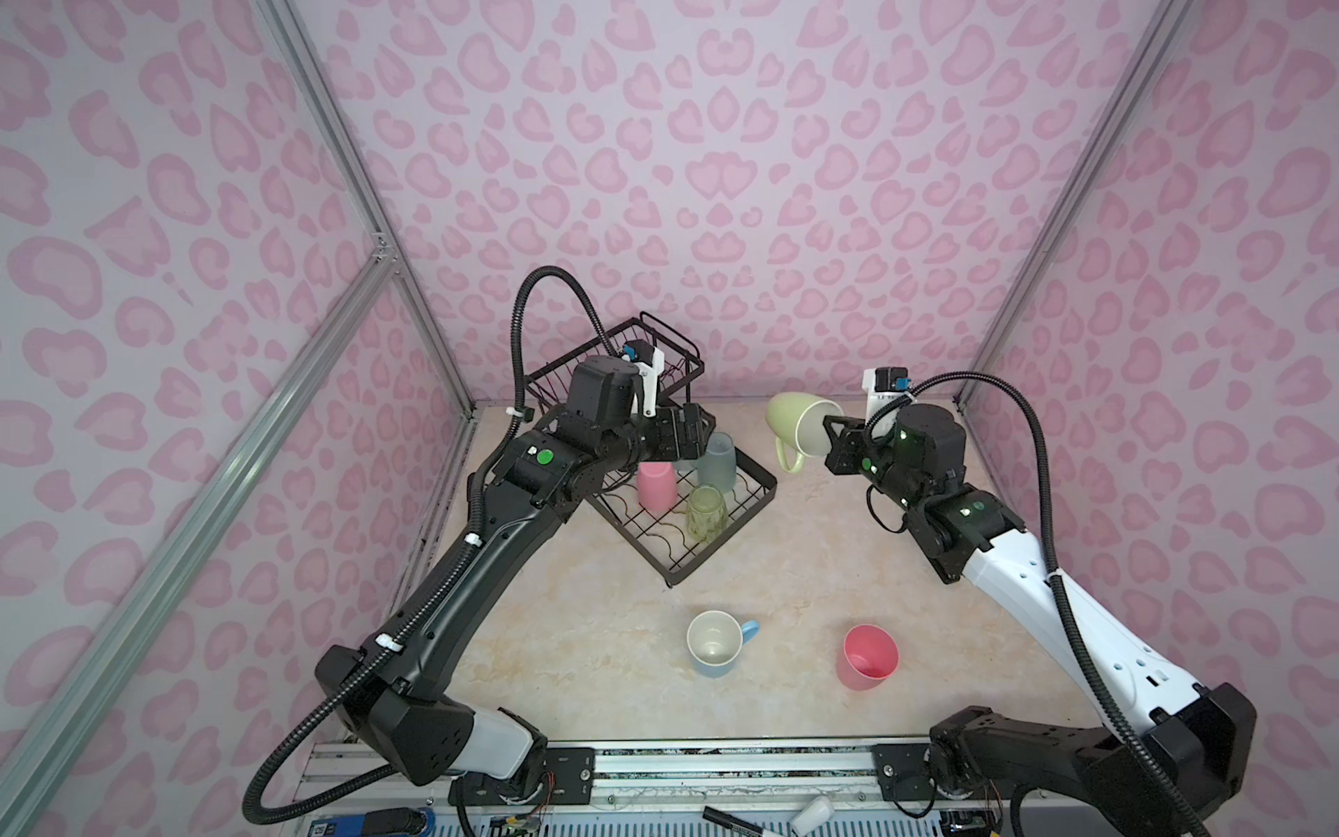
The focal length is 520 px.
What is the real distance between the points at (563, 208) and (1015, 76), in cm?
73.6
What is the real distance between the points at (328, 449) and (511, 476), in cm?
53.2
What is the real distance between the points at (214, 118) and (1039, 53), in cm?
109.7
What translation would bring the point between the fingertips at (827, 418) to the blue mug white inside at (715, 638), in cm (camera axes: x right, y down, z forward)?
-15.7, 35.9, 10.4
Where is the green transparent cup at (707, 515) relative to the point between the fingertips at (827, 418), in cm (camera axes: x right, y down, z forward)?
-16.9, 16.3, 15.9
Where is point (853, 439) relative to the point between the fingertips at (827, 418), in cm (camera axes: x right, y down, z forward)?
0.5, 3.2, -10.3
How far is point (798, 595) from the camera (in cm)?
92.9
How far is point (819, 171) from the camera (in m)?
0.88
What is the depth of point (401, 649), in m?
0.41
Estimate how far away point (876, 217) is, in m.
0.94
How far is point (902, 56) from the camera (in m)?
0.76
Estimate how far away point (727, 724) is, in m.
0.80
